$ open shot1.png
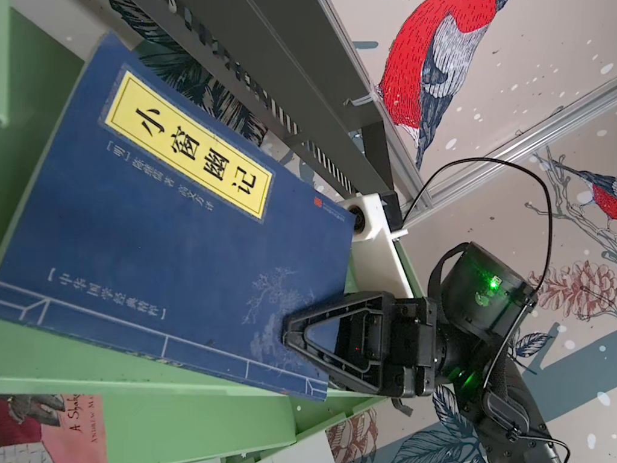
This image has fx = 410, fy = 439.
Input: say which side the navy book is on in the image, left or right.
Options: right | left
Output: left
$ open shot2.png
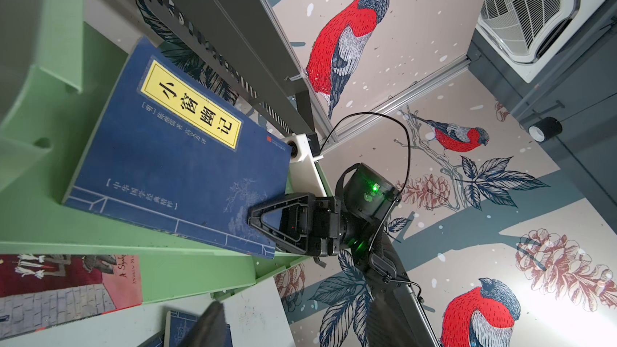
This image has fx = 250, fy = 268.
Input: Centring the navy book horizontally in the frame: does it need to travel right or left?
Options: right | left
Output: right
